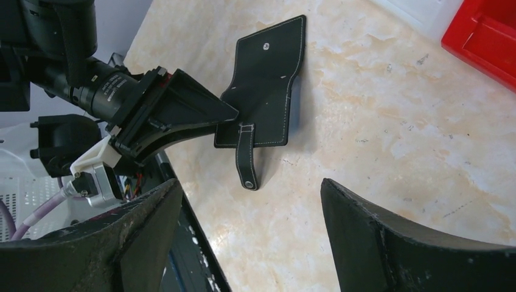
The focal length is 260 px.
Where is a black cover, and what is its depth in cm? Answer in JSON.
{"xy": [271, 48], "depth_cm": 31.6}
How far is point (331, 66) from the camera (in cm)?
26.8
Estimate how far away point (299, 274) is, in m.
0.262
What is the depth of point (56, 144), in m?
0.344
